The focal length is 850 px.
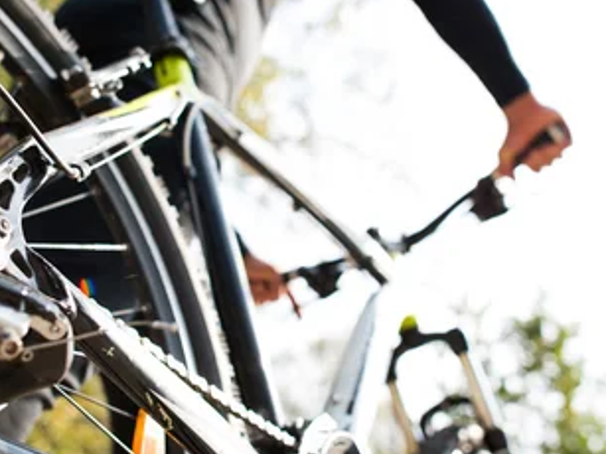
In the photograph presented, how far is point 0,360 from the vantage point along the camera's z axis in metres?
0.62

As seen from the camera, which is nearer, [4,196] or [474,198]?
[4,196]

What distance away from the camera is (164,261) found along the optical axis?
1218mm

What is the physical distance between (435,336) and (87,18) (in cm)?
101

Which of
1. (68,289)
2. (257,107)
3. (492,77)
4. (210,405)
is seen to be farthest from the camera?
(257,107)

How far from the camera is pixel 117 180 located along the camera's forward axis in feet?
3.85

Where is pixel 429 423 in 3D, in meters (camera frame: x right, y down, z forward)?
(0.31, 0.48, 2.08)

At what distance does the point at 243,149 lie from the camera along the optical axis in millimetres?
1478

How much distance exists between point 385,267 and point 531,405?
19.1 feet

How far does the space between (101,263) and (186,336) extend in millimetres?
218

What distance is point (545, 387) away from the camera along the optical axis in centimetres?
716

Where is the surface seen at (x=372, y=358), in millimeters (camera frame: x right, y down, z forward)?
(112, 215, 1396)

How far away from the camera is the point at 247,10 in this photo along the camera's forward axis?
166 cm

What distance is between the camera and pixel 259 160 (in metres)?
1.51

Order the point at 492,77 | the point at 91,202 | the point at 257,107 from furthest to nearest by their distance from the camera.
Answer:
the point at 257,107 > the point at 492,77 > the point at 91,202

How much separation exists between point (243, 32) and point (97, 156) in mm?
669

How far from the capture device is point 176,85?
1.31 meters

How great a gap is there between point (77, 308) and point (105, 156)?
0.32 metres

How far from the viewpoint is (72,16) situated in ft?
4.85

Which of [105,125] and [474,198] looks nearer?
[105,125]

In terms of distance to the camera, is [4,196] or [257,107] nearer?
[4,196]

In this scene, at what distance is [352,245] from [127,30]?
0.59 meters

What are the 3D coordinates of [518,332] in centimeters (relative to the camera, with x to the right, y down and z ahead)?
(183, 90, 735)
